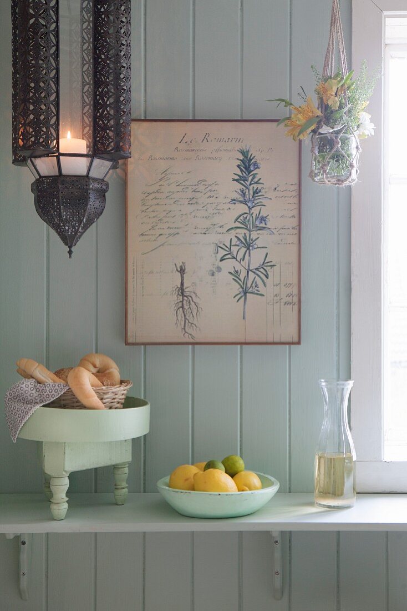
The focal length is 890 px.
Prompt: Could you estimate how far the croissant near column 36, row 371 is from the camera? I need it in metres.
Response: roughly 1.85 m

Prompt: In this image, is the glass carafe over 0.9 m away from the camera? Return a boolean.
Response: true

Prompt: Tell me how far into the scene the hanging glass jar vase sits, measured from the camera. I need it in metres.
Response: roughly 1.84 m

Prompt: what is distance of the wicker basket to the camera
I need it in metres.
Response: roughly 1.83 m

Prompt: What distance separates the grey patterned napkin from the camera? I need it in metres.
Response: roughly 1.82 m

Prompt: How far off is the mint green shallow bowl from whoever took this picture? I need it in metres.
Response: roughly 1.80 m

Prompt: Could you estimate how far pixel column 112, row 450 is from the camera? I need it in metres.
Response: roughly 1.88 m

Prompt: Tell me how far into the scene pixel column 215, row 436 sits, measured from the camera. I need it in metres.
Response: roughly 2.05 m

